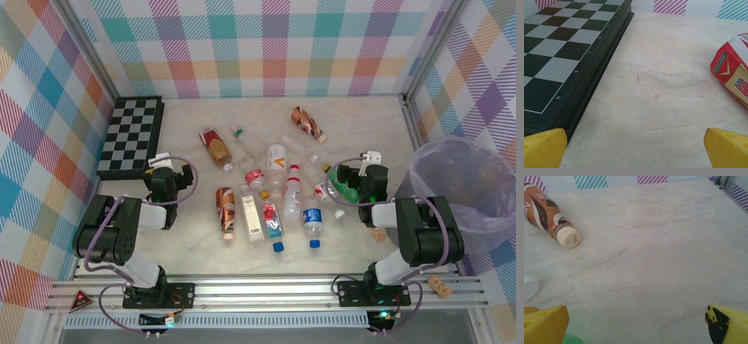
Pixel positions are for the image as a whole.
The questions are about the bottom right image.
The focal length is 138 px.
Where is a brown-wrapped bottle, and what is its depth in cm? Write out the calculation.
Location: (545, 211)
Opposite edges: (539, 227), (557, 206)
Size in pixels = √((557 − 539)² + (227 − 206)²) = 28 px
Real size ≈ 4.9 cm
Distance = focal length × real size / size in pixels = 138 × 4.9 / 28 = 24.2 cm
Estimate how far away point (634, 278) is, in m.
0.186
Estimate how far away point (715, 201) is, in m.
0.302
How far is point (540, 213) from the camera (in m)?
0.219
